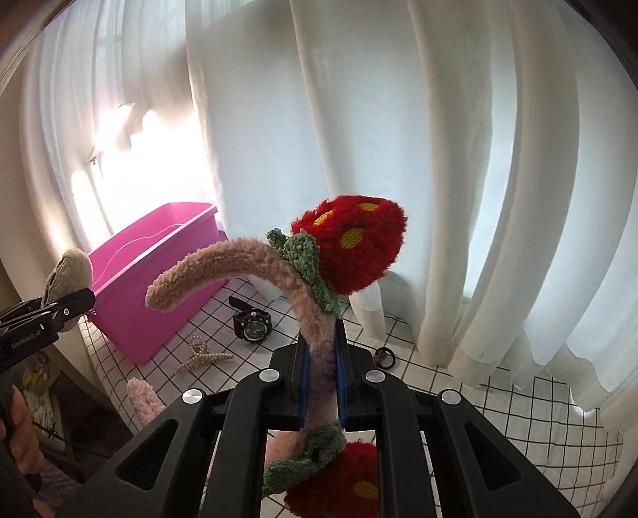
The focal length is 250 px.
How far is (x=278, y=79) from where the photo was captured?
30.0 cm

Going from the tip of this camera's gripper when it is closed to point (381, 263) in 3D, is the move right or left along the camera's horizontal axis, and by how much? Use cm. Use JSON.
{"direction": "right", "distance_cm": 2.8}

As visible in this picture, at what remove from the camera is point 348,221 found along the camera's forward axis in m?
0.112

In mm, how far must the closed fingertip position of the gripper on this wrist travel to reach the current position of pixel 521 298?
213

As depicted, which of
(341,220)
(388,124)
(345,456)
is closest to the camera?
(345,456)

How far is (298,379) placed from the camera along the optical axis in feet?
0.258

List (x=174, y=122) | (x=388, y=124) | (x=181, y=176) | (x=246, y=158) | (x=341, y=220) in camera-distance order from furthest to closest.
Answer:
(x=181, y=176) > (x=174, y=122) > (x=246, y=158) > (x=388, y=124) > (x=341, y=220)

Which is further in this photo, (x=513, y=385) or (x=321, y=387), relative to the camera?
(x=513, y=385)

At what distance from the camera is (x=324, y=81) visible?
0.617 feet

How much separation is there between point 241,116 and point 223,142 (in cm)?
4.9

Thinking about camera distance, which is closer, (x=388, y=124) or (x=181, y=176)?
(x=388, y=124)

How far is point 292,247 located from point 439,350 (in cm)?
29.6

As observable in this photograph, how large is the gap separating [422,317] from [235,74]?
464 millimetres

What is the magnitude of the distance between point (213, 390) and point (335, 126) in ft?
1.306

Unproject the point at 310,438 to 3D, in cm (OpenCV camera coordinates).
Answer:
(-0.4, 6.8, 8.4)

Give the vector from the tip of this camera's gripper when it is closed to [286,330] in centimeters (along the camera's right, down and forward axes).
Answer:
(-6.1, 6.7, 29.4)

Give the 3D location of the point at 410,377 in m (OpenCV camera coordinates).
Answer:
(0.135, 0.158, 0.326)

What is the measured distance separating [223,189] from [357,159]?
0.216 meters

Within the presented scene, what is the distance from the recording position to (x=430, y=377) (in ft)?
1.050

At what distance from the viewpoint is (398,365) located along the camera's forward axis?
1.134 ft

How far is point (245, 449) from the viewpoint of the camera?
47 mm

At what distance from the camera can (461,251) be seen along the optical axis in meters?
0.213

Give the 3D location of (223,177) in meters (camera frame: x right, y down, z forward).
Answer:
(-0.152, -0.149, 0.347)

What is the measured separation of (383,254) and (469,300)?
227 millimetres

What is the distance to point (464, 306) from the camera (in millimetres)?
267

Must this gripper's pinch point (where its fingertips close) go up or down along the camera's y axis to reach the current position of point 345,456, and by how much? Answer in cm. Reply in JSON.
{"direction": "down", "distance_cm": 3.9}

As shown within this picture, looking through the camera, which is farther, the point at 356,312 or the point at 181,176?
the point at 181,176
